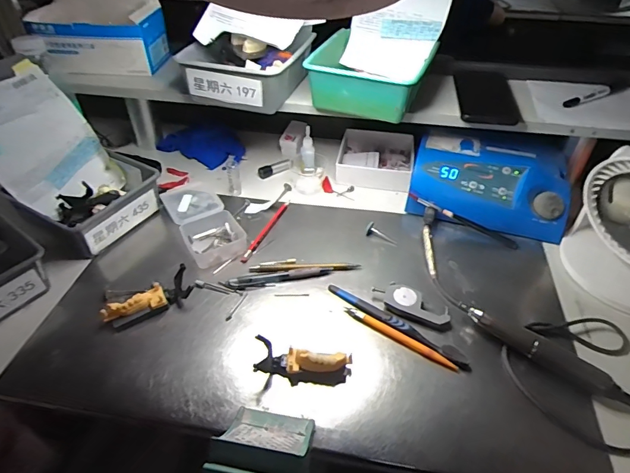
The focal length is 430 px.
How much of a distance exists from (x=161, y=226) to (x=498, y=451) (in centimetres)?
52.7

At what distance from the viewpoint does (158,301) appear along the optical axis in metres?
0.503

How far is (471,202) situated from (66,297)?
560 mm

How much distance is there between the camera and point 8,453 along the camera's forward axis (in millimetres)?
516

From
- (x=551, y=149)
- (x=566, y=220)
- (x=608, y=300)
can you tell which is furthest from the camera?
(x=551, y=149)

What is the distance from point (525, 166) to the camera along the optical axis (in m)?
0.631

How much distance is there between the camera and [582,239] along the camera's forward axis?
605mm

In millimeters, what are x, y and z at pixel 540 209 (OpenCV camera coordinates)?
(320, -38, 608)

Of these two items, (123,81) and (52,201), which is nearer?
(52,201)

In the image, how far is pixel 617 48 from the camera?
1593 mm

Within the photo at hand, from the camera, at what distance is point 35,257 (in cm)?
48.4

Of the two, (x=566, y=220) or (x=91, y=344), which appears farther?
(x=566, y=220)

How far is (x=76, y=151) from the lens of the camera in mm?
618

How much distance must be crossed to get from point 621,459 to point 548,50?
1.632 metres

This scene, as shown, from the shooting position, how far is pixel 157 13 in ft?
2.325

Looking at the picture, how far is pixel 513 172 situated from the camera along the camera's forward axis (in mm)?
628

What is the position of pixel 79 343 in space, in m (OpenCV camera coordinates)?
(-0.262, 0.119, 0.478)

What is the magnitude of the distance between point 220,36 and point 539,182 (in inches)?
20.11

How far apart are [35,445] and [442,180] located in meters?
0.639

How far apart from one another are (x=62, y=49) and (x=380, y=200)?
0.516 metres

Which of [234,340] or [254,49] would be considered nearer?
[234,340]

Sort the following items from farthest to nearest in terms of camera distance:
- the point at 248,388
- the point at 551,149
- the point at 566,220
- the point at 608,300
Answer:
the point at 551,149 → the point at 566,220 → the point at 608,300 → the point at 248,388

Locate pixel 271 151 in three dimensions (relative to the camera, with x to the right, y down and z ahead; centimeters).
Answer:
(-8.1, -15.8, 79.9)
